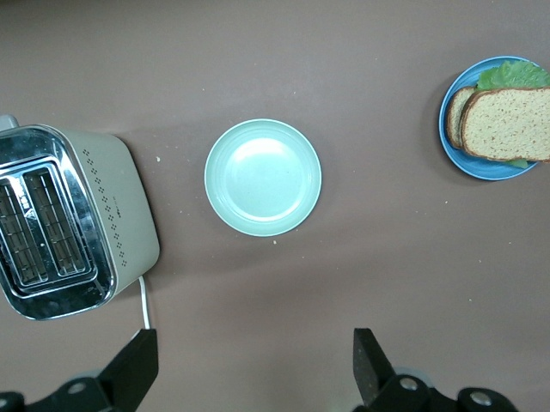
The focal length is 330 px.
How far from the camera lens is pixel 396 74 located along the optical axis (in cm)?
56.1

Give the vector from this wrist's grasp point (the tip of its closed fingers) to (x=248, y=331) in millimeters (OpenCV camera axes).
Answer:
(-45, 170, 466)

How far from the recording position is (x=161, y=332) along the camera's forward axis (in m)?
0.634

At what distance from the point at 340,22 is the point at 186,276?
51.9 centimetres

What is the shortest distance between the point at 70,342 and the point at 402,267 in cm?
65.0

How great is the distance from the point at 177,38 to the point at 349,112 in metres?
0.317

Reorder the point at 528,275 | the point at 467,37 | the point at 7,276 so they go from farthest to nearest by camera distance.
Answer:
the point at 528,275 > the point at 467,37 > the point at 7,276

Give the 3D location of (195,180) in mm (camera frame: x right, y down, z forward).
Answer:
(-146, -51, 591)

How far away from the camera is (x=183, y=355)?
640 millimetres

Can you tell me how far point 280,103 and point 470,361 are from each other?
601 mm

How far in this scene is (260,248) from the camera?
607 mm

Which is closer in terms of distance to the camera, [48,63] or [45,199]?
[45,199]

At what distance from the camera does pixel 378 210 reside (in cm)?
59.4

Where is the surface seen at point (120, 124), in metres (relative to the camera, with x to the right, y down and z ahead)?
(-0.274, -0.150, 0.578)

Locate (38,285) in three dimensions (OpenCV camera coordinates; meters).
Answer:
(-0.314, 0.099, 0.432)

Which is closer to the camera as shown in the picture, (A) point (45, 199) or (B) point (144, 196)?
(A) point (45, 199)

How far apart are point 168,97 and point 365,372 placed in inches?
21.95

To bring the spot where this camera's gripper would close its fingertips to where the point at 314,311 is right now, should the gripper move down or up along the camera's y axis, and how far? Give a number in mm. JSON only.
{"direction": "down", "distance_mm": 128}

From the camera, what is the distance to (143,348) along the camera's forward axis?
0.135m

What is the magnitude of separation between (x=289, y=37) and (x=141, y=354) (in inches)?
21.65

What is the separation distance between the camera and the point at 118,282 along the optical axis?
44.6cm

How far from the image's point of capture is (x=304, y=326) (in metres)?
0.627

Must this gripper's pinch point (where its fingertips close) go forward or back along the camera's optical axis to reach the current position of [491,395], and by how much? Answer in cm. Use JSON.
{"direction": "back", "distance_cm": 7.0}

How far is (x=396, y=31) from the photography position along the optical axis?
1.805ft

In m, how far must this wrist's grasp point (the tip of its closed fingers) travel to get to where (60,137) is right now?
0.387

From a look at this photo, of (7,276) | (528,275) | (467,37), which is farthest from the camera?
(528,275)
